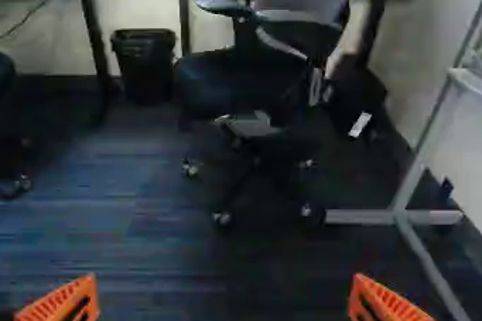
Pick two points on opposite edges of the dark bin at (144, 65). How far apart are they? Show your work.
Physical size ≈ 44.5 cm
Opposite edges: (144, 30), (144, 103)
Apparent size = 103 - 30 = 73 px
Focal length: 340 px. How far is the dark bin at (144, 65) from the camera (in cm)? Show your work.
Distance from the camera = focal length * physical size / apparent size = 340 * 44.5 / 73 = 207.3 cm
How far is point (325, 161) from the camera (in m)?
1.779
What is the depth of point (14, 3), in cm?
205.9
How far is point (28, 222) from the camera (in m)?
1.418
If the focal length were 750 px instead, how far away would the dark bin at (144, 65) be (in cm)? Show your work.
Distance from the camera = focal length * physical size / apparent size = 750 * 44.5 / 73 = 457.2 cm
